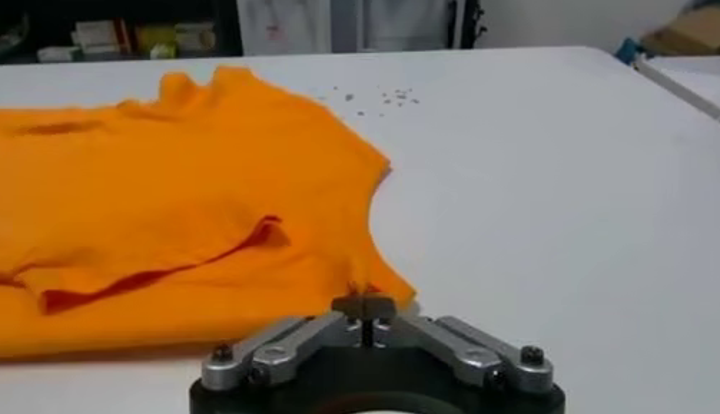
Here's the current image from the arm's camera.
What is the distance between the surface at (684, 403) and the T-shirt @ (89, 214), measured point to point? 34.9 cm
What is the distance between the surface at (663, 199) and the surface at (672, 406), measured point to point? 17.4 cm
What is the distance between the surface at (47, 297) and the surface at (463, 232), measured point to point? 24.2 cm
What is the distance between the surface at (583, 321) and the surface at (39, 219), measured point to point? 34.0 cm
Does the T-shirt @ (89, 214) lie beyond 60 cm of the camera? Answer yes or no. no
